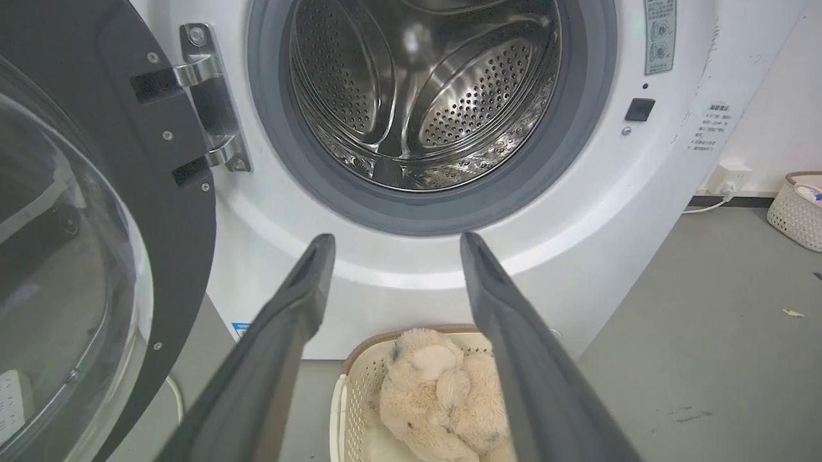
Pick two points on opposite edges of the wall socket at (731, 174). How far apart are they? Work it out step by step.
Real size ≈ 10.9 cm
Edge pixels: (718, 194), (739, 163)
Size in pixels = sqrt((739 - 718)^2 + (194 - 163)^2) = 37 px
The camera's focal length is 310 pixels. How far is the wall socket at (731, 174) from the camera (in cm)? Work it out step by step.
Distance from the camera = focal length * real size / size in pixels = 310 * 10.9 / 37 = 91.3 cm
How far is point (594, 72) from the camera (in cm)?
27.7
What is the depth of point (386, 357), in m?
0.489
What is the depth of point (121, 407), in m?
0.194
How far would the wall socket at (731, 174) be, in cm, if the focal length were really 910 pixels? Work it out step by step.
Distance from the camera = focal length * real size / size in pixels = 910 * 10.9 / 37 = 268.1 cm
